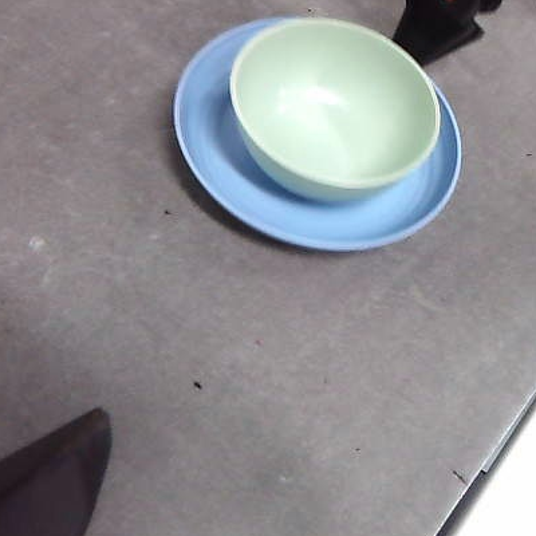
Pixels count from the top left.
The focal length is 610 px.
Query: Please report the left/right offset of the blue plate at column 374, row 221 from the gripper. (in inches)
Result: right 0.9 inches
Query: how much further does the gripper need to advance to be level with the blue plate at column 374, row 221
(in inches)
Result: 11.9 inches
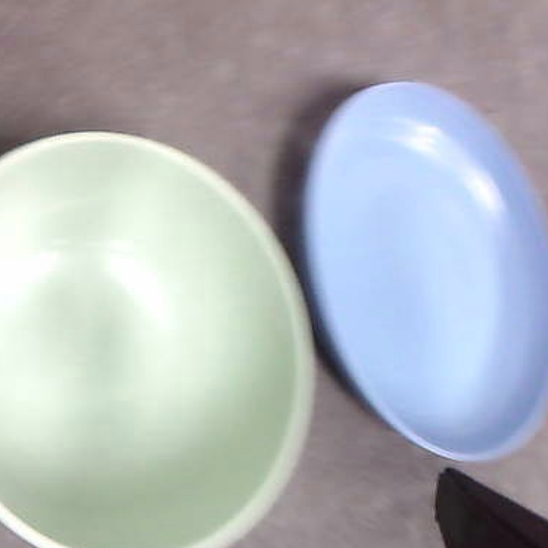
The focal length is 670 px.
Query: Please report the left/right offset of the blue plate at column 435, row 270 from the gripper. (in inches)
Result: right 5.3 inches
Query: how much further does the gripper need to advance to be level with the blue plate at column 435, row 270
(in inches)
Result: 10.2 inches
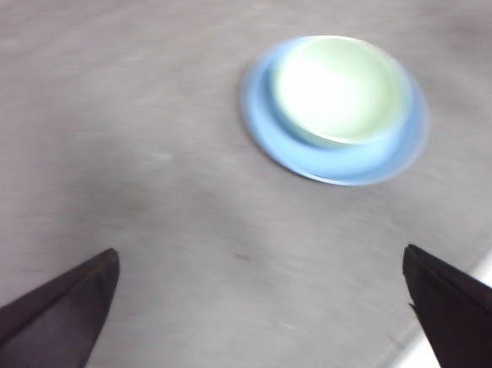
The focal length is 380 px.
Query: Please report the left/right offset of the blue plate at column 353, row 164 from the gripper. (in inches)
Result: right 3.8 inches
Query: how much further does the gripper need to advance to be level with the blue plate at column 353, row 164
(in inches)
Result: 11.2 inches
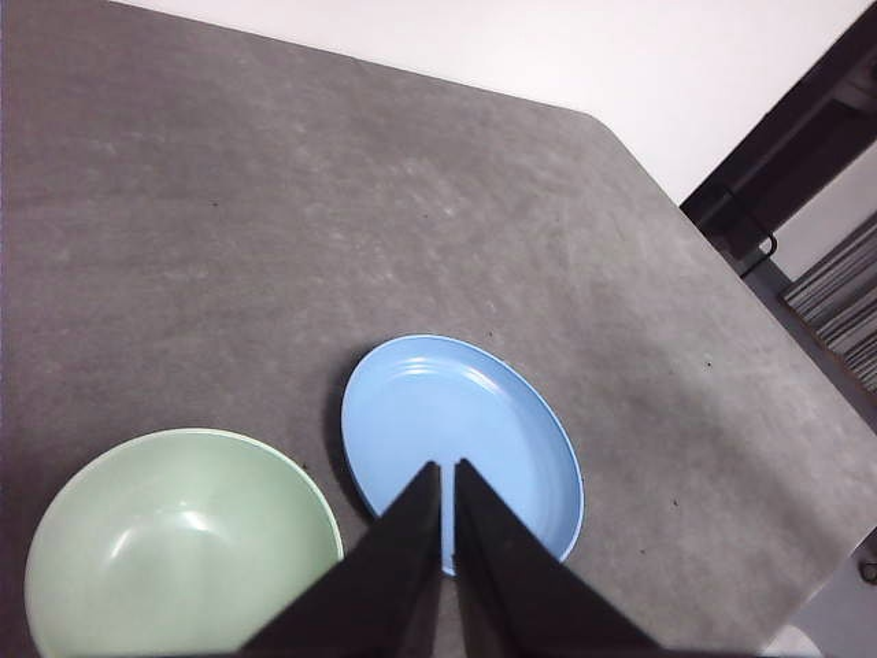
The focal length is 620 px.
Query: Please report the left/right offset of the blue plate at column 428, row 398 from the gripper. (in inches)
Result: left 0.7 inches
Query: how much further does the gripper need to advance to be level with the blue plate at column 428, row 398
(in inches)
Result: 13.0 inches
